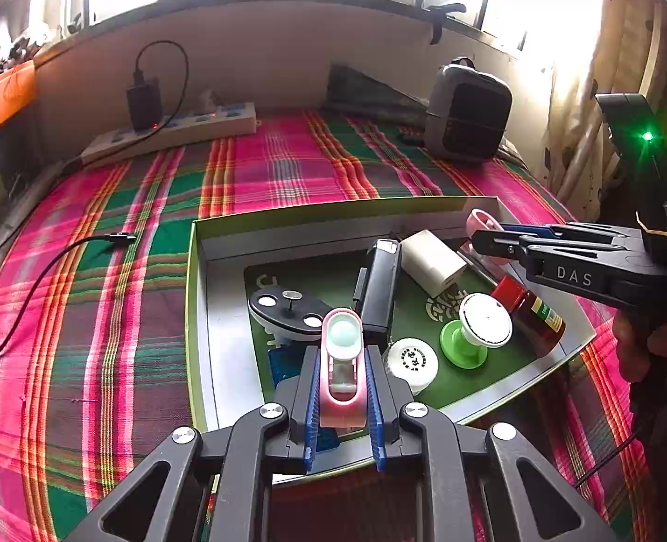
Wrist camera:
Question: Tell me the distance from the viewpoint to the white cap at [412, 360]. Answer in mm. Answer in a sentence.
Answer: From the viewpoint of this photo, the white cap at [412, 360] is 131 millimeters away.

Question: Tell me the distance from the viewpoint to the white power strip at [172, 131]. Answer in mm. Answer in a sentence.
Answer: From the viewpoint of this photo, the white power strip at [172, 131] is 292 millimeters away.

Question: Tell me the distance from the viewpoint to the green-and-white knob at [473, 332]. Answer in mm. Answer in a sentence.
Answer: From the viewpoint of this photo, the green-and-white knob at [473, 332] is 129 millimeters away.

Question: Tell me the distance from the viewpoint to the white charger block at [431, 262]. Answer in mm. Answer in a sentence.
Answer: From the viewpoint of this photo, the white charger block at [431, 262] is 175 millimeters away.

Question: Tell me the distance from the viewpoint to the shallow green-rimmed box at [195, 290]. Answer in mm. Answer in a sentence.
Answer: From the viewpoint of this photo, the shallow green-rimmed box at [195, 290] is 140 millimeters away.

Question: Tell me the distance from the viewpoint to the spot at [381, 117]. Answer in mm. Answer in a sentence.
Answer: From the viewpoint of this photo, the spot at [381, 117] is 415 millimeters away.

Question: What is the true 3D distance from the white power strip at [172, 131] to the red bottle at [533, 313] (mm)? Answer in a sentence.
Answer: As the crow flies, the white power strip at [172, 131] to the red bottle at [533, 313] is 412 millimeters.

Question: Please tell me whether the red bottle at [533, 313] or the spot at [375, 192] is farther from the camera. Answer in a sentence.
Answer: Of the red bottle at [533, 313] and the spot at [375, 192], the one sitting further away is the spot at [375, 192].

